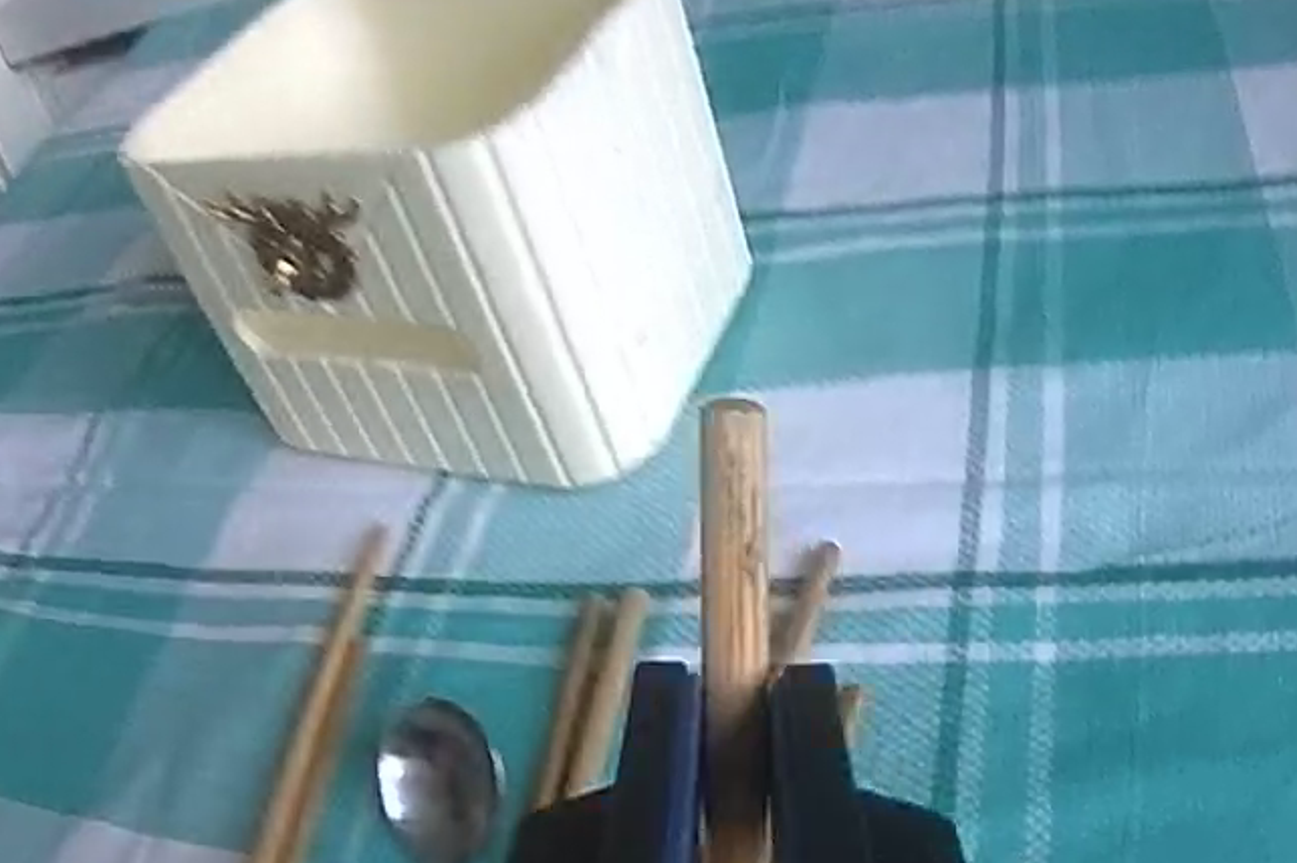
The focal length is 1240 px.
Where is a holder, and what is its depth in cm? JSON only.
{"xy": [462, 226], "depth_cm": 31.4}
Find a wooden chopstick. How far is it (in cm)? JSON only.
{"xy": [735, 549], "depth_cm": 13.3}
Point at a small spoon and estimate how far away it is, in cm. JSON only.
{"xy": [432, 781], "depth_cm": 29.0}
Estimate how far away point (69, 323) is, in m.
0.542
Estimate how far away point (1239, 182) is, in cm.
41.5
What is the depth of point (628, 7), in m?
0.340
